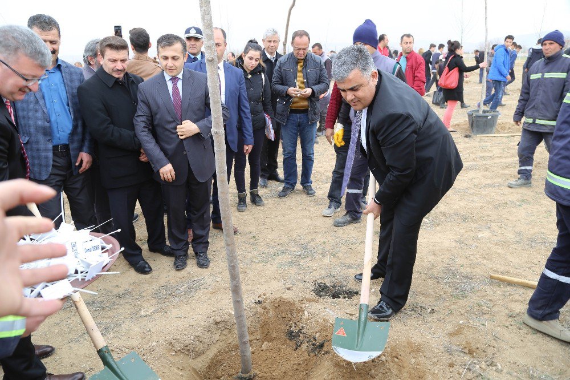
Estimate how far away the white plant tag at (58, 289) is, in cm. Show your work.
Endpoints: (42, 297), (71, 285)
Actual size ≈ 12.1 cm
Apparent size = √((71 − 42)² + (297 − 285)²) = 31 px
Focal length ≈ 390 px
Depth = focal length × actual size ÷ apparent size = 390 × 12.1 ÷ 31 = 152.2 cm
